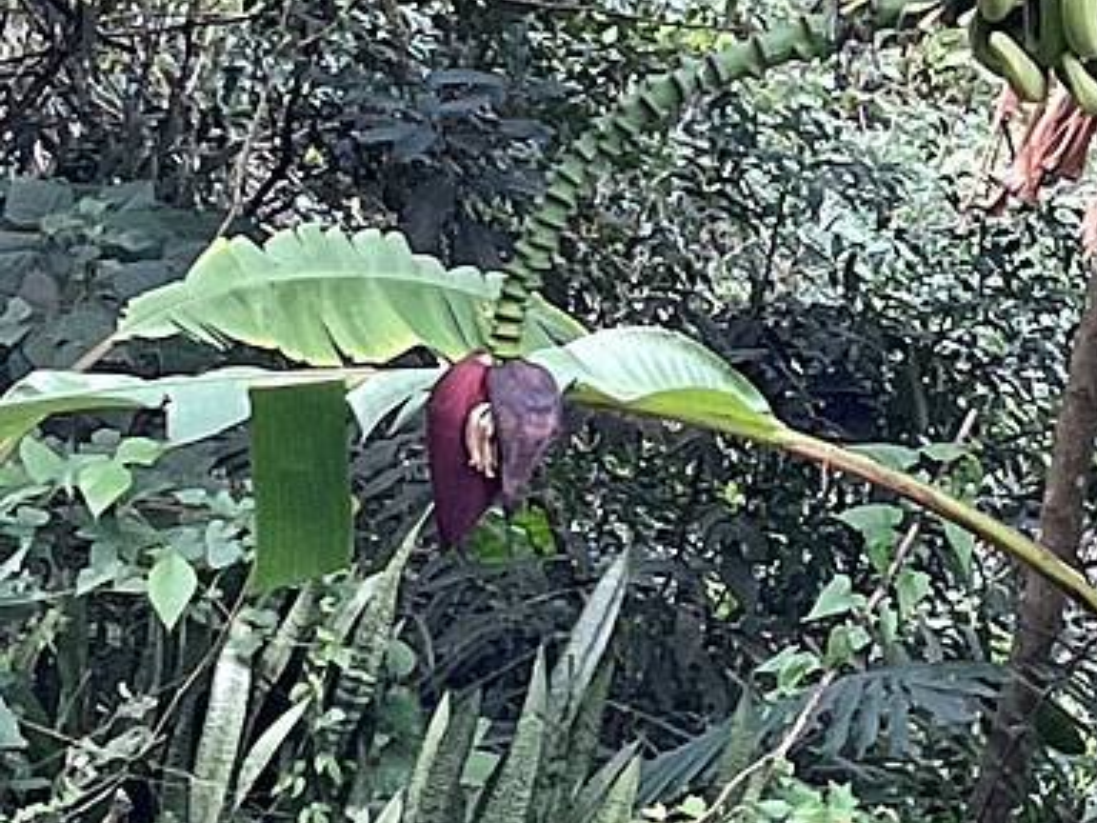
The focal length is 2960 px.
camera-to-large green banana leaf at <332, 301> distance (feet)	10.3
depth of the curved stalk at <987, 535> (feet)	10.7
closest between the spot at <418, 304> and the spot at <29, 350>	spot at <418, 304>
